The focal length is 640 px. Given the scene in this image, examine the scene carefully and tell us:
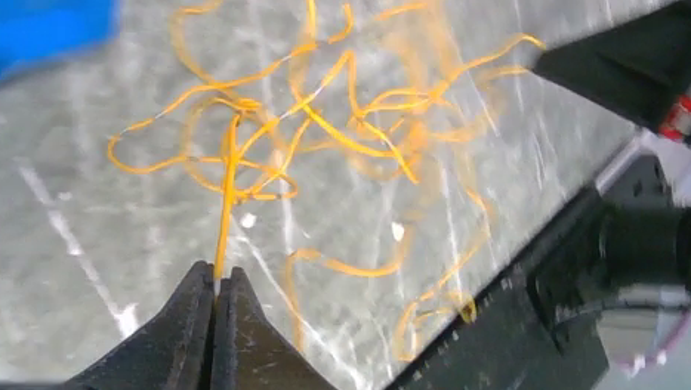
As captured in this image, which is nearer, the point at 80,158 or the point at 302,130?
the point at 80,158

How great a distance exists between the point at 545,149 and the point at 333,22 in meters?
0.208

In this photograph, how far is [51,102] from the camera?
0.271 metres

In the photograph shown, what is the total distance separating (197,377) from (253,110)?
0.270 meters

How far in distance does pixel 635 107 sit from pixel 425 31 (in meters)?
0.136

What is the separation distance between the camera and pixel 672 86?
33.8 centimetres

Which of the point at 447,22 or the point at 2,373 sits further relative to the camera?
the point at 447,22

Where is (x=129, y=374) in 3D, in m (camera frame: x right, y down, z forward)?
(-0.028, 0.023, 0.079)

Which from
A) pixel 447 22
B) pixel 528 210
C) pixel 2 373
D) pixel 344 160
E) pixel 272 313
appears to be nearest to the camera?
pixel 2 373

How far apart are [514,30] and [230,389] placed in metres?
0.454

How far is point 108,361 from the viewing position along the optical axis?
8.5cm

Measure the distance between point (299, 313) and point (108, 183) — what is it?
0.128m

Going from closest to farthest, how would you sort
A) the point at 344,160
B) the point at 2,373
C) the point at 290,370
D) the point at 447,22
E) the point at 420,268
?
the point at 290,370, the point at 2,373, the point at 344,160, the point at 420,268, the point at 447,22

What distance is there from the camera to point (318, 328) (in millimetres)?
359

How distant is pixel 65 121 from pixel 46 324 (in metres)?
0.091

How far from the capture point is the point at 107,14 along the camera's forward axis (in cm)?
22.4

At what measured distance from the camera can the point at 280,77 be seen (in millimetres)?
352

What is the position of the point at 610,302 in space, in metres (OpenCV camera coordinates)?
(0.200, 0.083, 0.524)

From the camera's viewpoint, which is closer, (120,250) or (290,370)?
(290,370)

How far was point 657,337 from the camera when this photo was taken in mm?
577

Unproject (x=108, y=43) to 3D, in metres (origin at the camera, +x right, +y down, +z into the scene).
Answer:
(-0.112, -0.072, 0.290)

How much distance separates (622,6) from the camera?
1.912 feet

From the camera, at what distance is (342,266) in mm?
372
